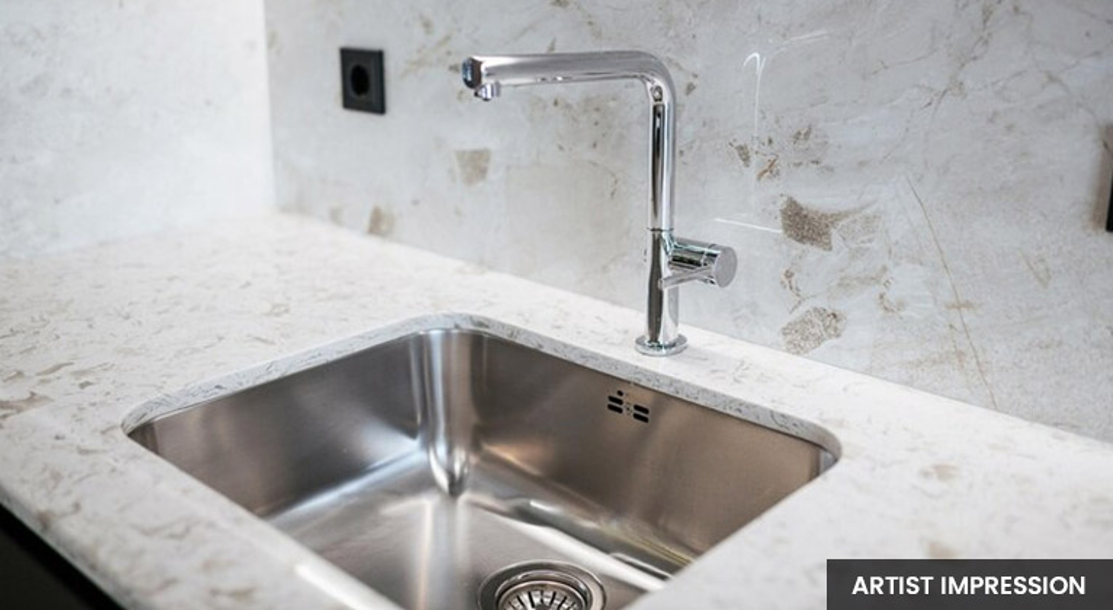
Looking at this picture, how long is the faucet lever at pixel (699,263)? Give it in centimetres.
Around 7 cm long.

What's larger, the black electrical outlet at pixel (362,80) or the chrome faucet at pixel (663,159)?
The chrome faucet is bigger.

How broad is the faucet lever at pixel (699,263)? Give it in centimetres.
Maybe 4 cm.

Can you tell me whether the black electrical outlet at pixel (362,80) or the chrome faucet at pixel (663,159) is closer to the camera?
The chrome faucet is in front.

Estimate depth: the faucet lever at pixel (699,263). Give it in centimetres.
Approximately 155 cm.

